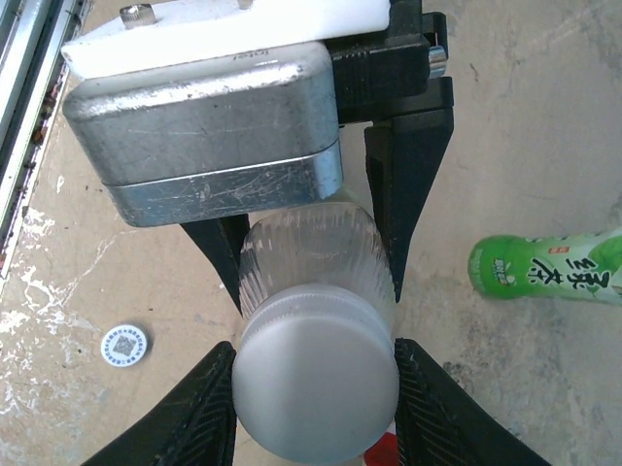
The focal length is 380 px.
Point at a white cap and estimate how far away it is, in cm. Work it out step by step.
Location: (316, 378)
Opposite edges: (232, 374), (397, 374)
Size in the image = 397 - 232 = 165 px
True size ~ 3.4 cm
Distance = focal length * true size / size in the image = 380 * 3.4 / 165 = 7.8 cm
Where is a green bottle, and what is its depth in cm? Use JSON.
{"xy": [577, 267], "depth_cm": 30.4}
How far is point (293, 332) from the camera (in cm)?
8.0
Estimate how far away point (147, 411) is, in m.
0.274
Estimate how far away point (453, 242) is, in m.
0.402
